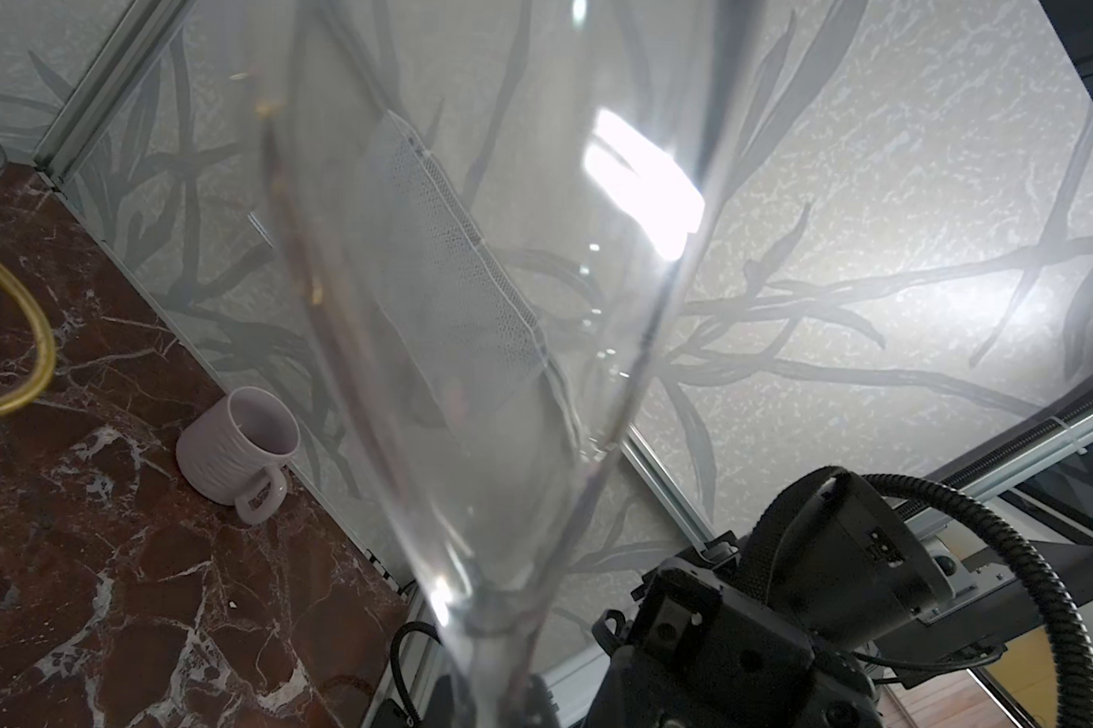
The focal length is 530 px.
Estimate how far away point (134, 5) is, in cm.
62.5
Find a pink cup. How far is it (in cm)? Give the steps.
Location: (236, 448)
Opposite edges: (204, 412), (285, 492)
Size in the image = √((285 − 204)² + (492 − 412)²) = 114 px
Real size ≈ 11.6 cm
Distance from the camera = focal length × real size ÷ size in the image = 530 × 11.6 ÷ 114 = 53.9 cm
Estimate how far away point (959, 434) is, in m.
0.651
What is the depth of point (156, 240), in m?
0.734
